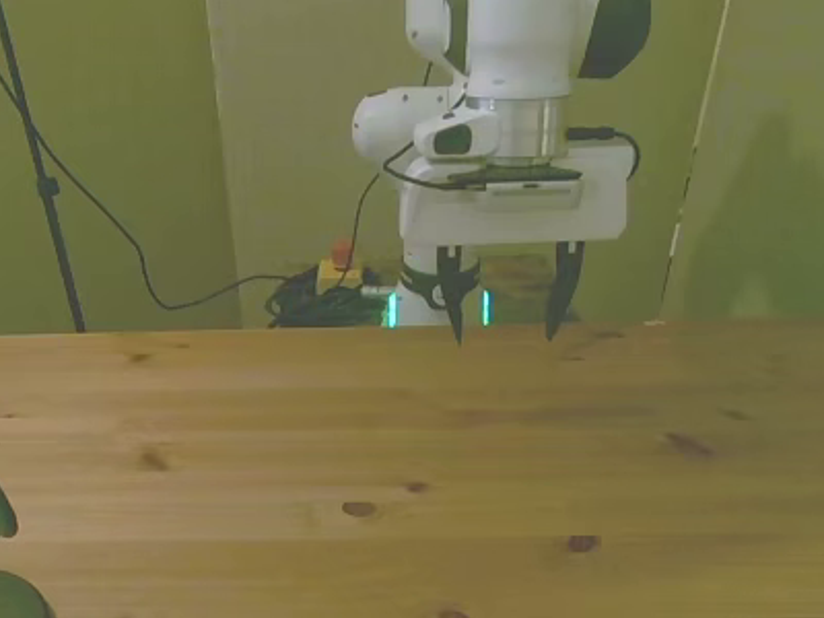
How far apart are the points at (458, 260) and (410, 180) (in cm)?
8.8
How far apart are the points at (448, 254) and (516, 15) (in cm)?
20.2
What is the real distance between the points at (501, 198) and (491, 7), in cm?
15.4
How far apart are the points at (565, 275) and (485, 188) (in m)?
0.11
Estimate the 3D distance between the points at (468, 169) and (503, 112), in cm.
5.4
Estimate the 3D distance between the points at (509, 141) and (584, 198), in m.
0.09
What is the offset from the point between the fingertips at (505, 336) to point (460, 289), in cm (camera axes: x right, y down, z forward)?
-4.9, -4.1, -3.3
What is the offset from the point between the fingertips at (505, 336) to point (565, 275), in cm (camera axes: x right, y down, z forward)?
4.5, -5.4, -4.0
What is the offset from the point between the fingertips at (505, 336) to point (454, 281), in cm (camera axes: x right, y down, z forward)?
-5.5, -4.9, -3.7
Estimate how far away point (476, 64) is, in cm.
65.5
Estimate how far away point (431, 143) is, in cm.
66.5
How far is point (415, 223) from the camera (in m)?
0.71
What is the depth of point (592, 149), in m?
0.69
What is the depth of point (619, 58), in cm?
70.7
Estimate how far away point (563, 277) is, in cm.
73.7
